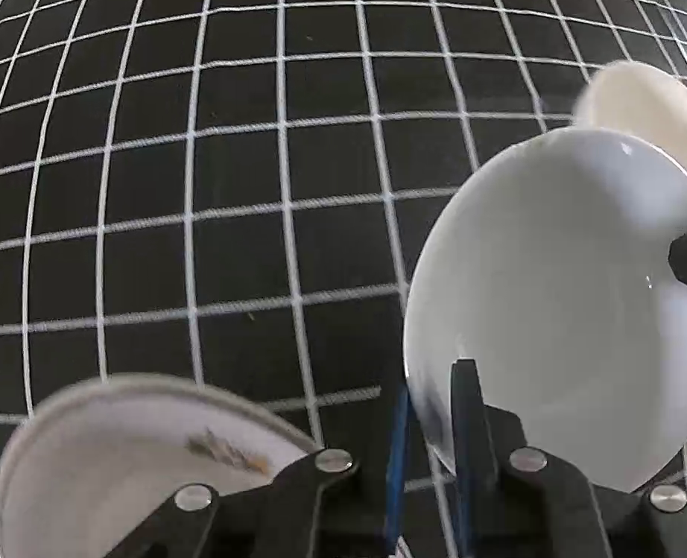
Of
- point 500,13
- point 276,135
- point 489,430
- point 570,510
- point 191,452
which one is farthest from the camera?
point 500,13

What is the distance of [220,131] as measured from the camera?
8.64 inches

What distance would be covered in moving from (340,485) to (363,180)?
16.5 cm

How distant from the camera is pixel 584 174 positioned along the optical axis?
11.3 cm

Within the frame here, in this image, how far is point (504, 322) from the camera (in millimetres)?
131

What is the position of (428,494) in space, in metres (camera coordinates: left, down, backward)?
(-0.034, 0.097, -0.186)

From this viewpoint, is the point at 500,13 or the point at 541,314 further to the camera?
the point at 500,13

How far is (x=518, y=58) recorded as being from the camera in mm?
243

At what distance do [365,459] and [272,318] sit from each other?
0.405ft

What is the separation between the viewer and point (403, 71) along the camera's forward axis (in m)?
0.234

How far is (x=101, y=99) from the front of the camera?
22.1cm

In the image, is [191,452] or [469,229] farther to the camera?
[191,452]

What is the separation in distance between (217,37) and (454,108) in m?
0.145

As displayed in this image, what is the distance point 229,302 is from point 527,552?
0.536 ft

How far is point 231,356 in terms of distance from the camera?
7.71 inches

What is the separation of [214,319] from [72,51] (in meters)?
0.200

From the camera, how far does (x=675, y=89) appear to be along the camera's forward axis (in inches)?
7.33

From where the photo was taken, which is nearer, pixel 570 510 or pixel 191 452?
pixel 570 510

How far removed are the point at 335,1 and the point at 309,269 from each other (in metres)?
0.169

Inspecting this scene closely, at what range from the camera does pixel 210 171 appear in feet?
0.703

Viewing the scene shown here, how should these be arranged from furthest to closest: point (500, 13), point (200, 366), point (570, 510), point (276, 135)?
point (500, 13) > point (276, 135) > point (200, 366) > point (570, 510)

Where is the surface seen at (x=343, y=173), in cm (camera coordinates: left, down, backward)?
(0.1, -5.1, -21.8)

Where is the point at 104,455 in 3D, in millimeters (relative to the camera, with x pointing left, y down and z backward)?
(100, 72, -159)
